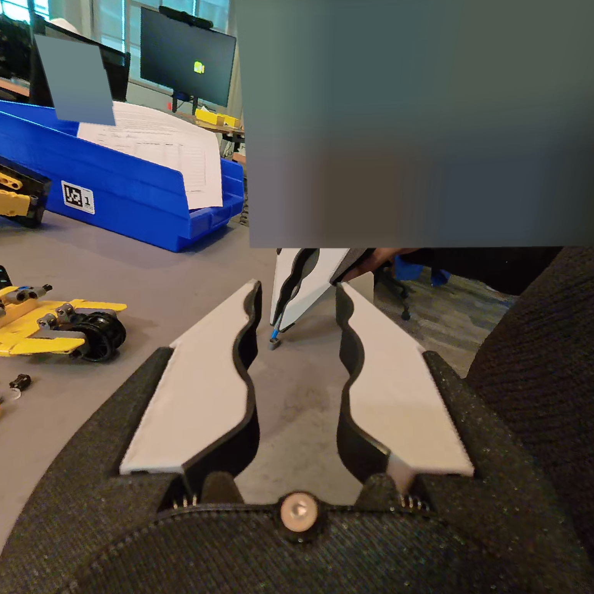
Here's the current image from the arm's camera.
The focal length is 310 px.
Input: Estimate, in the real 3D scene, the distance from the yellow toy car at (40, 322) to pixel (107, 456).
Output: about 0.196 metres
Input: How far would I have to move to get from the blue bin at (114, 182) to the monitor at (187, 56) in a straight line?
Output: about 6.286 metres
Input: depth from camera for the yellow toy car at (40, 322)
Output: about 0.209 metres
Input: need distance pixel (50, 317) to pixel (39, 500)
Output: about 0.190 metres
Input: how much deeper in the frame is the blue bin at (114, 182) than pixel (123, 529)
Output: about 0.328 metres
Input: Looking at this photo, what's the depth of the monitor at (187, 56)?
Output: about 5.241 metres
